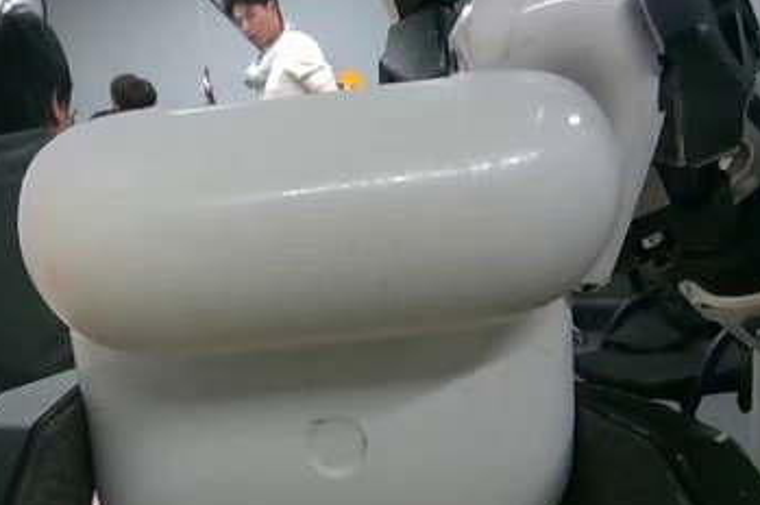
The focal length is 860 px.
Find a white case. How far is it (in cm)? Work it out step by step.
Location: (332, 345)
Edge pixels: (79, 367), (567, 307)
Span in the image = sqrt((567 - 79)**2 + (367 - 307)**2) = 492 px
Actual span ~ 5.0 cm
Depth = focal length * actual span / span in the image = 860 * 5.0 / 492 = 8.7 cm
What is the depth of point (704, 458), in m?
0.073
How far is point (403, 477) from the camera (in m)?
0.085
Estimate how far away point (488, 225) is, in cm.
7.3
